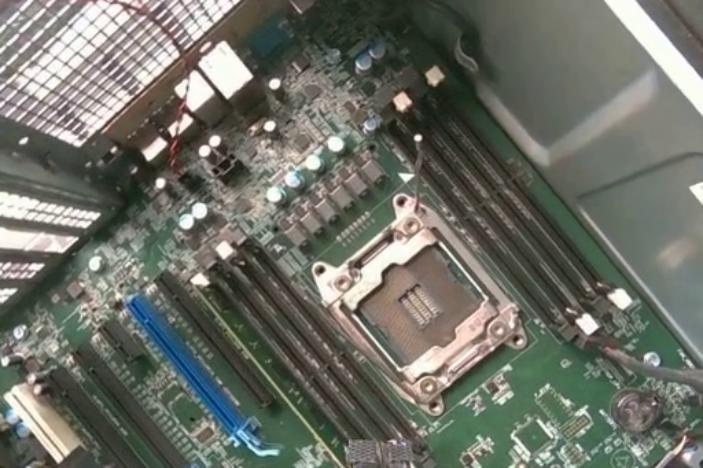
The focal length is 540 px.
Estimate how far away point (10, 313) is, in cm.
29.9
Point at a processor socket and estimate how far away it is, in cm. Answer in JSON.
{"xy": [413, 298], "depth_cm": 28.3}
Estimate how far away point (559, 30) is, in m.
0.184
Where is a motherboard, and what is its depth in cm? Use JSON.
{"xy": [352, 266], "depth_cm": 28.3}
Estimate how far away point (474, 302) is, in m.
0.280
